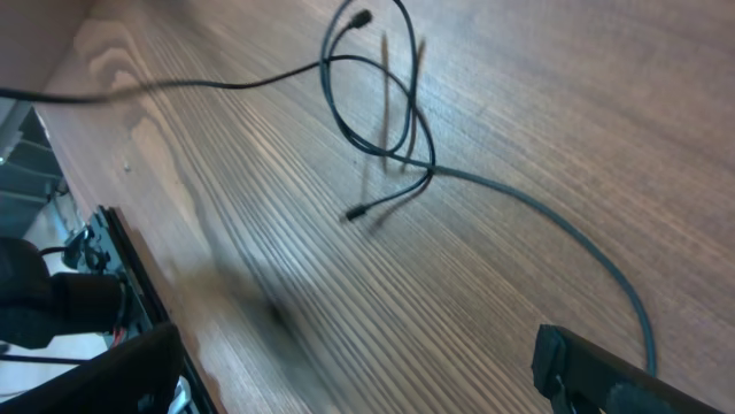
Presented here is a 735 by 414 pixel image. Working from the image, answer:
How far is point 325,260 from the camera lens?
1.079 ft

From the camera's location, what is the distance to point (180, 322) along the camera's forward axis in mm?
397

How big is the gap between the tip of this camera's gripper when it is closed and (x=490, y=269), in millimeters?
192

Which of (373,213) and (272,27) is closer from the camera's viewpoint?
(373,213)

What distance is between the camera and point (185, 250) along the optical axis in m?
0.418

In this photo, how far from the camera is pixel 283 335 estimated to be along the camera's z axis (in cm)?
33.3

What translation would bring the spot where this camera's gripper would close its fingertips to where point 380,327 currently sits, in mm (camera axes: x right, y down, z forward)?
(14, 60, 198)

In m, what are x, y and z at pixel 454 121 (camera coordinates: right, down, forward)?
(0.073, -0.068, 0.300)

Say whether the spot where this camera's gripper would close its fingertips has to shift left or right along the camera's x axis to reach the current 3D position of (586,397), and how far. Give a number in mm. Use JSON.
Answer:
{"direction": "right", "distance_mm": 47}

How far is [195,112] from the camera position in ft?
1.510

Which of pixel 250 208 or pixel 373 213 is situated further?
pixel 250 208

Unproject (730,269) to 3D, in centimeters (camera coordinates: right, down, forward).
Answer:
(20.5, 3.5, 20.6)

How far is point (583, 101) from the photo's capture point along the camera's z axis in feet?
0.849

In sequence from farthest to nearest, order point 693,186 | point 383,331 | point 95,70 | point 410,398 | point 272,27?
point 95,70 > point 272,27 > point 383,331 > point 410,398 > point 693,186

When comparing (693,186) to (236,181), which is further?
(236,181)

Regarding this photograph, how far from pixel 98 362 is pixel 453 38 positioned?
327 millimetres

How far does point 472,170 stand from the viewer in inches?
11.22

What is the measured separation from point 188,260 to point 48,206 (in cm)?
241.8

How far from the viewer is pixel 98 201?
0.524 metres

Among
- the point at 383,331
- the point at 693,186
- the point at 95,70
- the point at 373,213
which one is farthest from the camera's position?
the point at 95,70

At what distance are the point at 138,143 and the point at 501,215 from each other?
1.579 ft

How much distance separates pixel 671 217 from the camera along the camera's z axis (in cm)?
22.3

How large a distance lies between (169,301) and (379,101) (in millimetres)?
315

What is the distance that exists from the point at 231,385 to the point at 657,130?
39.7cm

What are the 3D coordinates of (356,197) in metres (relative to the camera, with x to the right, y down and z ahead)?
(-0.006, -0.008, 0.328)

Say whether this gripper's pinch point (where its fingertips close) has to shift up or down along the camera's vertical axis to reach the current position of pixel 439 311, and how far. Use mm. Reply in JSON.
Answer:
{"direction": "down", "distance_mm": 42}

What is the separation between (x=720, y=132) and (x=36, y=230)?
9.703 feet
